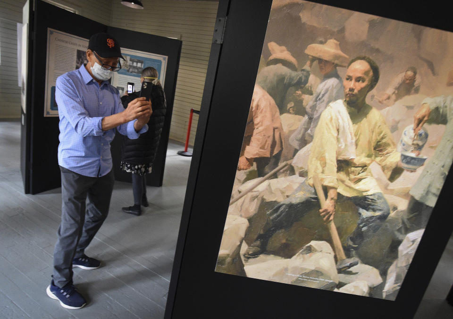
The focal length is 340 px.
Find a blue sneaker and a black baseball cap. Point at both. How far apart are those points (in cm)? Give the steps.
Blue sneaker: at (66, 296), depth ≈ 205.2 cm
Black baseball cap: at (104, 46), depth ≈ 190.9 cm
Offset in the image plane ≈ 150.1 cm
Depth offset = 205.2 - 190.9 = 14.3 cm
Total distance = sqrt(offset in the image plane^2 + depth offset^2) = sqrt(150.1^2 + 14.3^2) = 150.8 cm
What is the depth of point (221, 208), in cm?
147.5
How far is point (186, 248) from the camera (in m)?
1.550
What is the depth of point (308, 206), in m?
1.470
